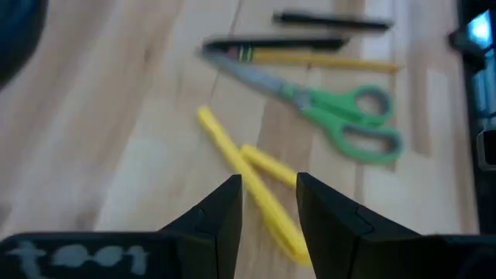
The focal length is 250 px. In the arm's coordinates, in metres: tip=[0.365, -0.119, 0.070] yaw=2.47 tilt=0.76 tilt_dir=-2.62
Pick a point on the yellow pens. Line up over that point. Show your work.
Yellow pens: pixel (247, 172)
Spot straight below the gripper: (229, 203)
Error right in the image ≈ 0.010 m
Error up in the image ≈ 0.021 m
Image right, in the arm's axes = (cos(yaw), sin(yaw)) = (cos(2.47), sin(2.47)) = (-0.783, 0.622)
Image up, in the arm's axes = (-sin(yaw), cos(yaw)) = (-0.622, -0.783)
Move = error right * image right + error up * image up = 0.010 * (-0.783, 0.622) + 0.021 * (-0.622, -0.783) = (-0.021, -0.010) m
Goal = tip + move = (0.365, -0.119) + (-0.021, -0.010) = (0.344, -0.129) m
Distance to move = sqrt((-0.021)^2 + (-0.010)^2) = 0.023 m
Already lined up (within 0.02 m)? 0.023 >= 0.02, so no
